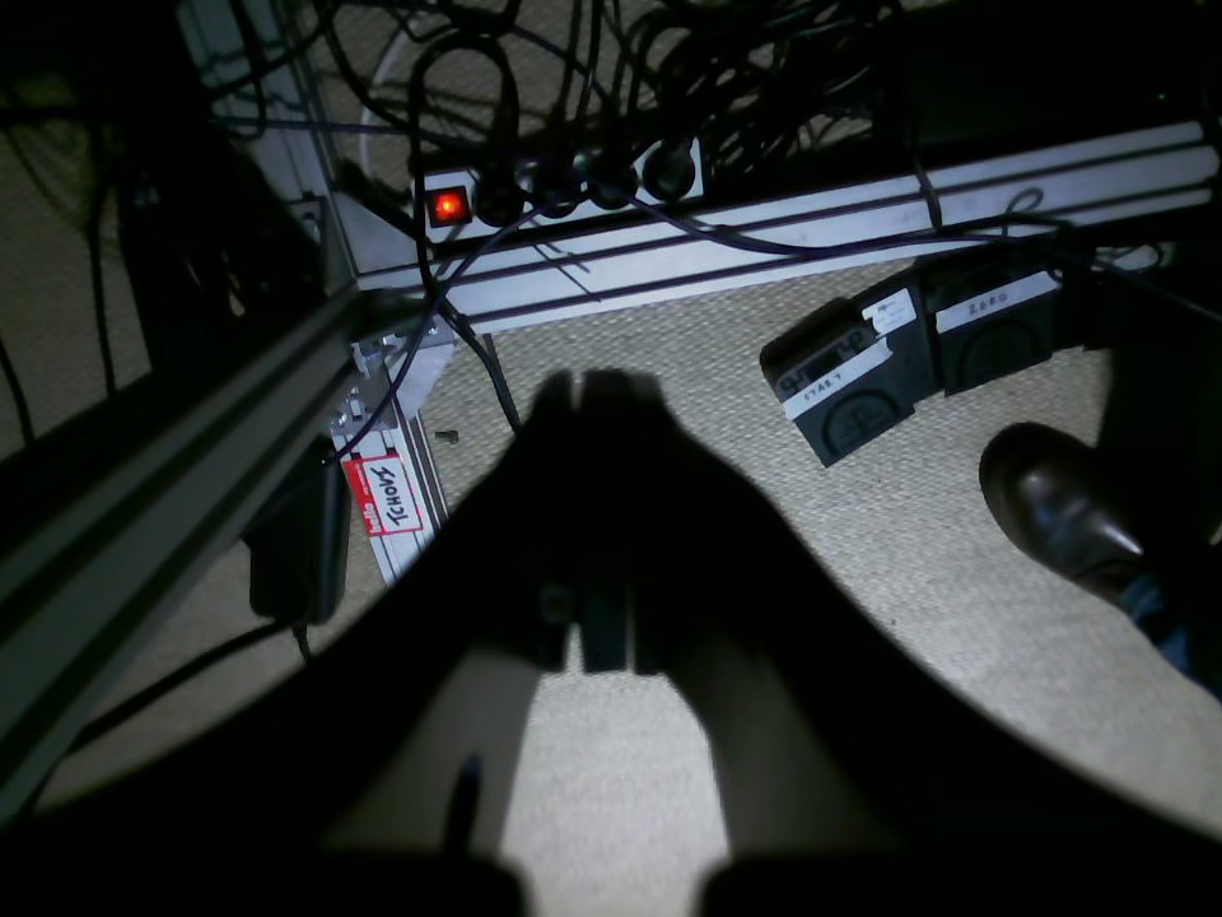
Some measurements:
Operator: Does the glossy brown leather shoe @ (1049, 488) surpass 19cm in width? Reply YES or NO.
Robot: NO
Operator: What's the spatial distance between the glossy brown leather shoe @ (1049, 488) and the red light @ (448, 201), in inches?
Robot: roughly 22.0in
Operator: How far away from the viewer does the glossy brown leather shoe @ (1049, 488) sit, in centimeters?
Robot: roughly 61.6cm
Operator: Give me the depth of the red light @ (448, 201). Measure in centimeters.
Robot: roughly 50.8cm
